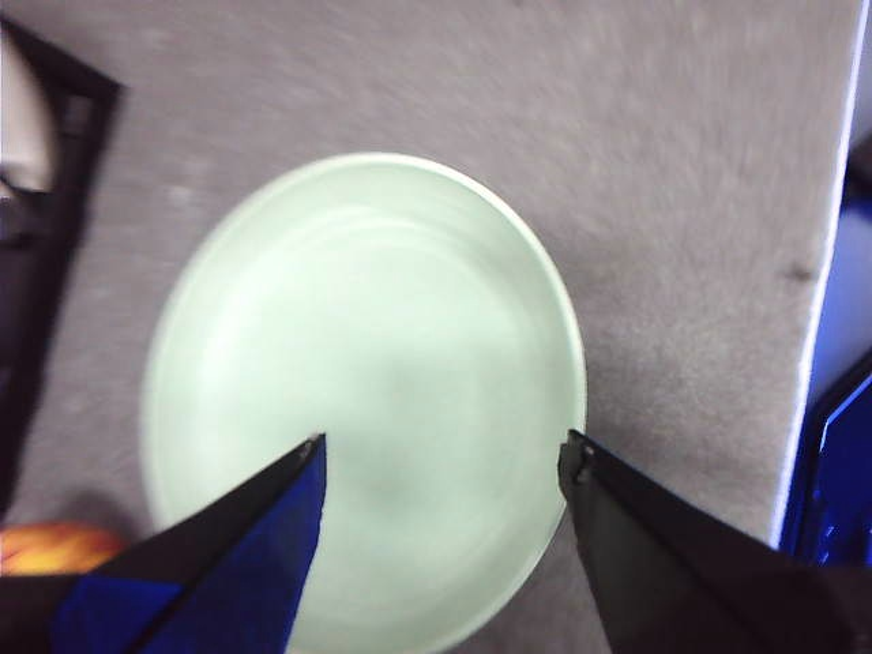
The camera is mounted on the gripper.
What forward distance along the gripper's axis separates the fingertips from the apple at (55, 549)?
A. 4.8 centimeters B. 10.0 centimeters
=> B
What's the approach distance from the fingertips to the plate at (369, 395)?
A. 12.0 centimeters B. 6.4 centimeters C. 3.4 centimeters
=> A
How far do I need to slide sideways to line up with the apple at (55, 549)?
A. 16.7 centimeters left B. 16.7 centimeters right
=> A
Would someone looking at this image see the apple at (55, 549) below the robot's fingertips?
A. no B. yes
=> B
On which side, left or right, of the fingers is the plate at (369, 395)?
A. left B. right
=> A
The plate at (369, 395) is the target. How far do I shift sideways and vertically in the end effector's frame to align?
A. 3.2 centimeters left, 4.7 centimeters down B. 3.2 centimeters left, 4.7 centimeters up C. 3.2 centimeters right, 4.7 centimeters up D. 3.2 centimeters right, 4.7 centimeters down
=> A
